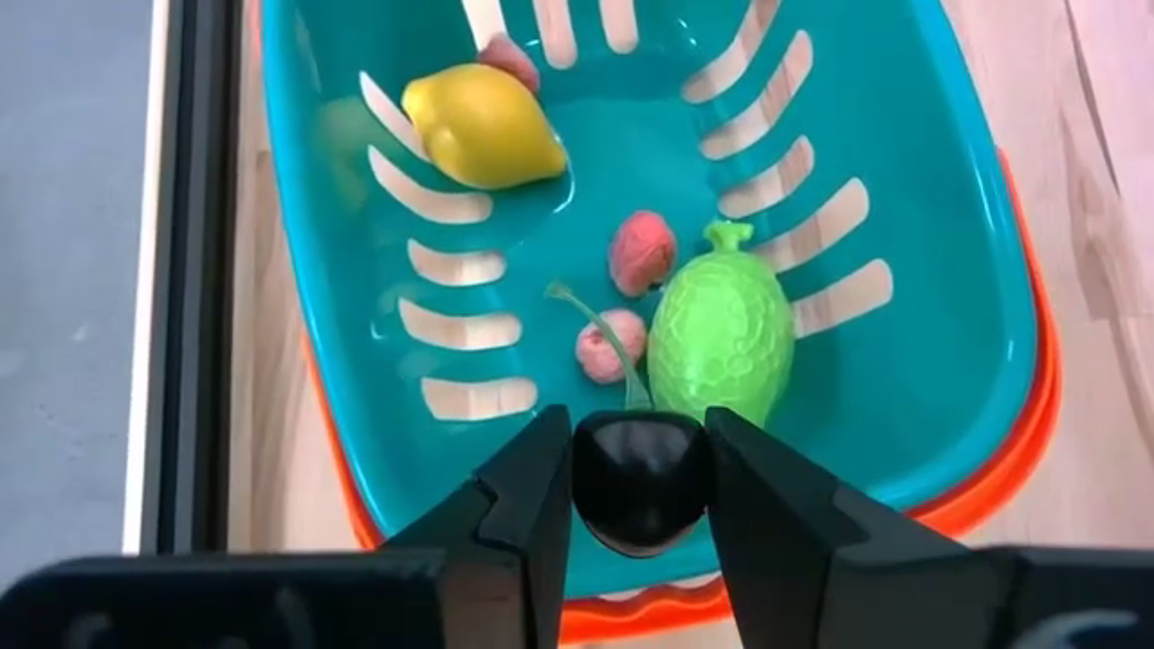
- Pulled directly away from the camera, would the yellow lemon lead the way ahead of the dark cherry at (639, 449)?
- yes
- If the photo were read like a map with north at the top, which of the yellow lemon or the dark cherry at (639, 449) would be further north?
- the yellow lemon
